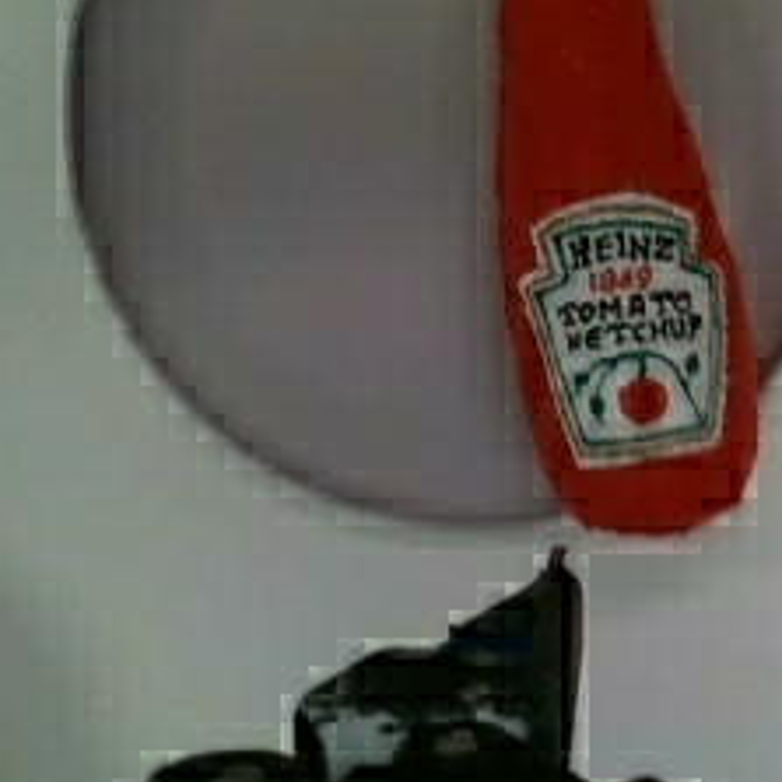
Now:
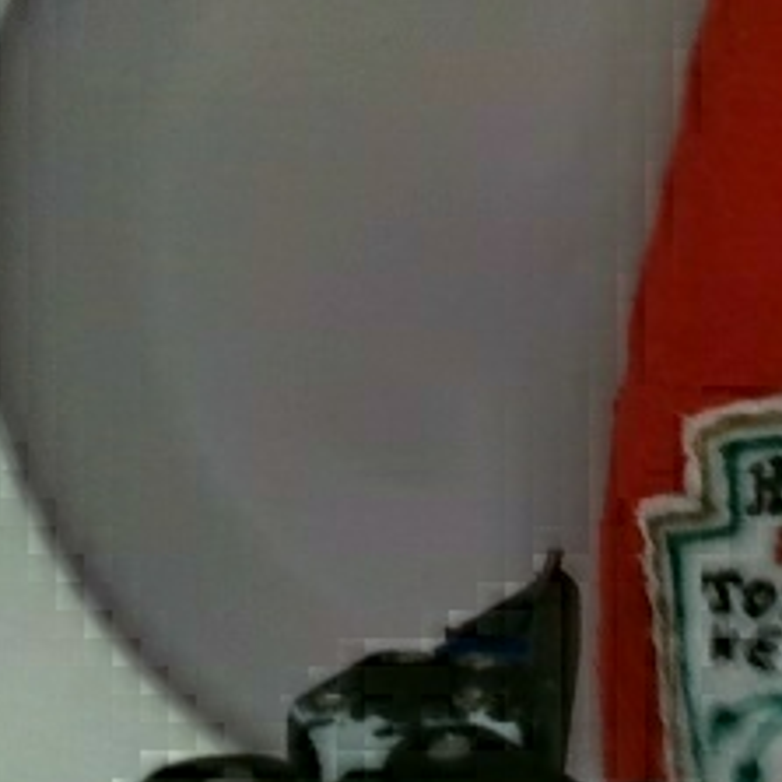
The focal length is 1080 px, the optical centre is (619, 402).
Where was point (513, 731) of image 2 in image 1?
on the gripper
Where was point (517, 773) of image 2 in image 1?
on the gripper
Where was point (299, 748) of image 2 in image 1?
on the gripper
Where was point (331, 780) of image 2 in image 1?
on the gripper
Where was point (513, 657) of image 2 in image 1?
on the gripper
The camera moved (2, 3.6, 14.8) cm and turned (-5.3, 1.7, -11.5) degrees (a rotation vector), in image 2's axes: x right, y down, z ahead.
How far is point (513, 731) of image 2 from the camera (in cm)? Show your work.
Match in image 1: it moves with the camera, so can't triangulate
Estimated depth: about 10.9 cm
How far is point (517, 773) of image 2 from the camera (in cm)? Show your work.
Match in image 1: it moves with the camera, so can't triangulate
Estimated depth: about 9.8 cm
